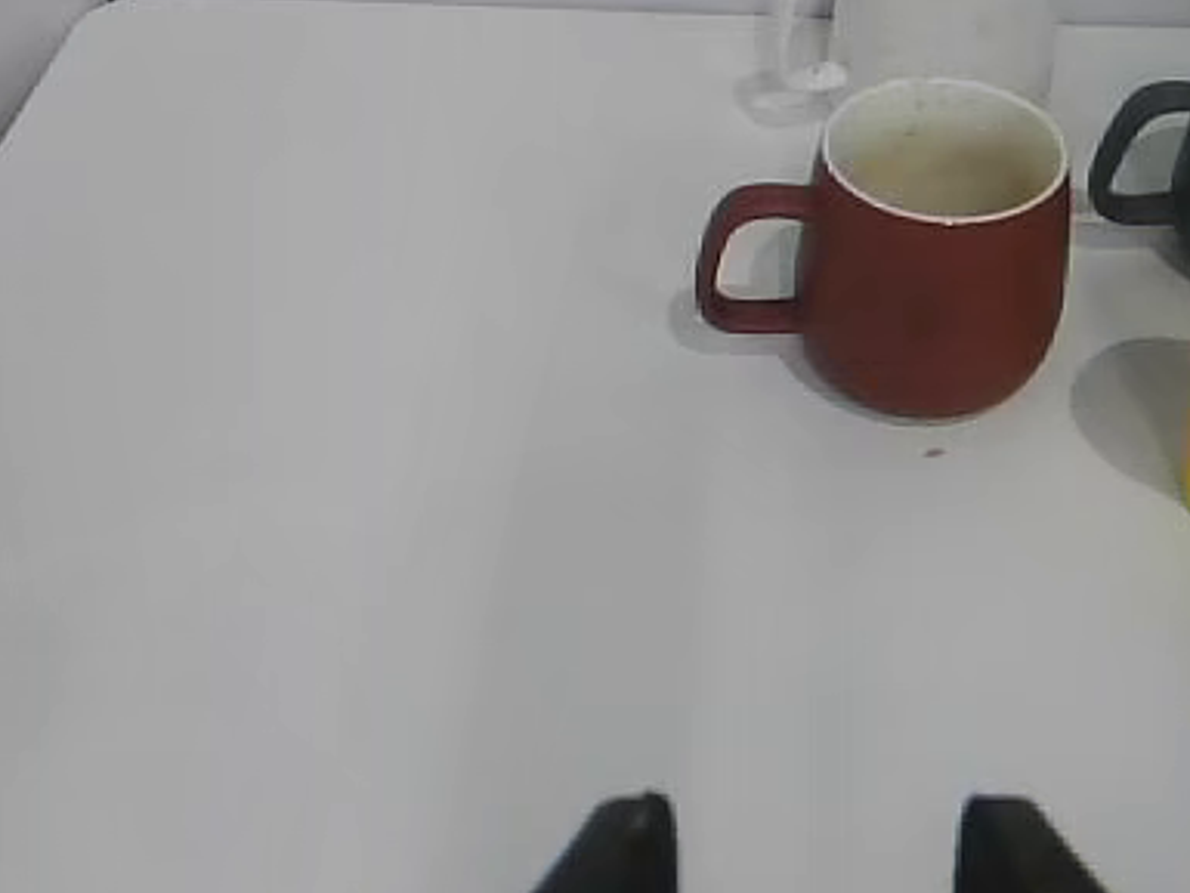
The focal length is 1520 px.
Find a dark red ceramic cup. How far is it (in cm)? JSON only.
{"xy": [969, 316], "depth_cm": 45.8}
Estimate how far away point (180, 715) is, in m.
0.414
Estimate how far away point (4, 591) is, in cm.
44.1
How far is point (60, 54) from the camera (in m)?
0.648
